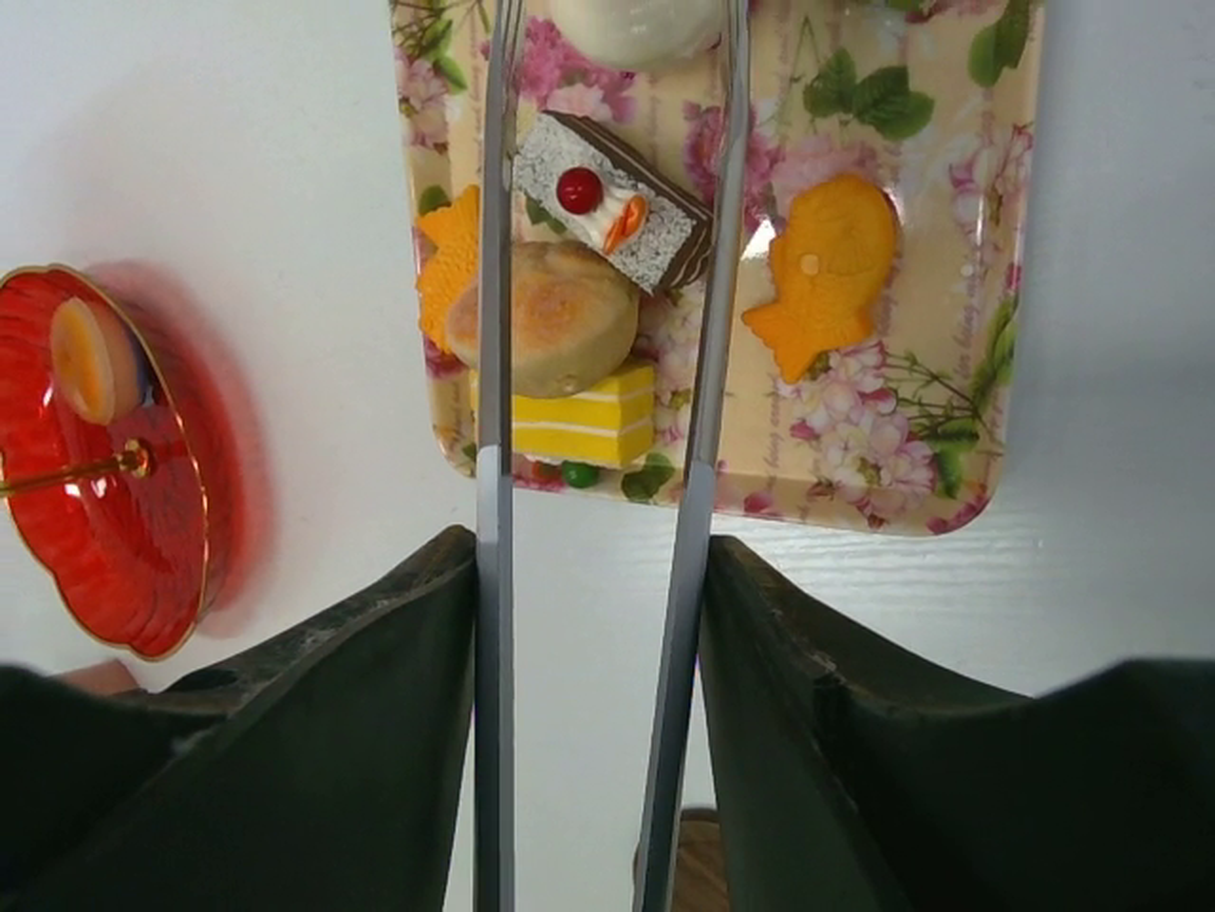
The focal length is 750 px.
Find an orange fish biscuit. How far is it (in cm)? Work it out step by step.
Pixel: (832, 255)
Edge pixels: (784, 381), (865, 181)
Size in the image = sqrt((865 - 784)^2 + (381 - 181)^2) = 216 px
Real size ≈ 6.4 cm
Depth = focal length * real size / size in the image = 750 * 6.4 / 216 = 22.2 cm
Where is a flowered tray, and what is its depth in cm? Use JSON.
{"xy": [917, 99], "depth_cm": 21.0}
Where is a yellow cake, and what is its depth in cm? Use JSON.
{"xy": [600, 426], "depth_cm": 25.6}
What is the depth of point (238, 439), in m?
0.411
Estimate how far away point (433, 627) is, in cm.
10.2
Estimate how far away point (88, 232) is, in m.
0.434
